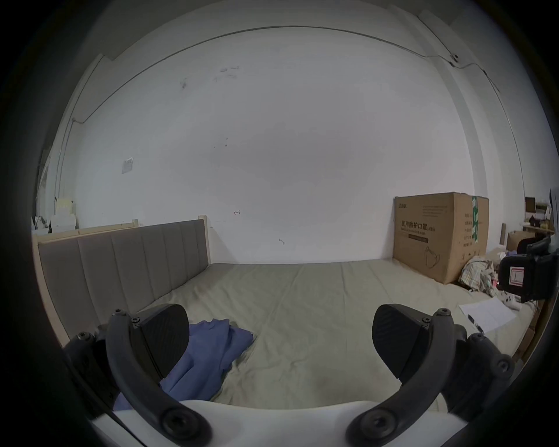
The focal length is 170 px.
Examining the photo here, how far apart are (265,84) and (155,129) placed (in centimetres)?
120.1

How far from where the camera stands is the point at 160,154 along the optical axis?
1.228 m

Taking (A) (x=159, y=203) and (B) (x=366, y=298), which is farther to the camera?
(A) (x=159, y=203)

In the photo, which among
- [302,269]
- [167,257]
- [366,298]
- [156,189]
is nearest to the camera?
[366,298]

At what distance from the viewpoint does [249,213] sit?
3.970 ft

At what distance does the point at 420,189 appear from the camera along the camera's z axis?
105.8 centimetres

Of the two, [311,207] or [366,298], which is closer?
[366,298]

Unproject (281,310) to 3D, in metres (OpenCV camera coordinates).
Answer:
(0.008, 0.340, 0.595)

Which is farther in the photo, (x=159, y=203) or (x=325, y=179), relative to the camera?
(x=159, y=203)

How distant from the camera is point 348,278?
84.8 centimetres

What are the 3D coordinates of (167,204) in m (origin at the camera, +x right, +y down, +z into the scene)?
(-1.007, -0.175, 1.261)

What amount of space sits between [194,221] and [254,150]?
0.679m

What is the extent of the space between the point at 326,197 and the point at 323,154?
1.055 feet

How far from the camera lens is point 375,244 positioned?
3.799 feet

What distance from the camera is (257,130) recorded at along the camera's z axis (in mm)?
1144

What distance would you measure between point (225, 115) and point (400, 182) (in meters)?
1.548

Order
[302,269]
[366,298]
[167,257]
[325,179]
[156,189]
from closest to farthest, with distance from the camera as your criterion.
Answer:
1. [366,298]
2. [167,257]
3. [302,269]
4. [325,179]
5. [156,189]

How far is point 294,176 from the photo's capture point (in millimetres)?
1159

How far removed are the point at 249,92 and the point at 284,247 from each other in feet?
4.429

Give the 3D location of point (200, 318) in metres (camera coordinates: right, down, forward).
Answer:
(-0.301, 0.356, 0.512)

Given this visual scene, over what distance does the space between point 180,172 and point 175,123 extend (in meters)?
0.542

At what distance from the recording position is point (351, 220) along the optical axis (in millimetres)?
1155

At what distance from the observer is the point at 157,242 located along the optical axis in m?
0.663
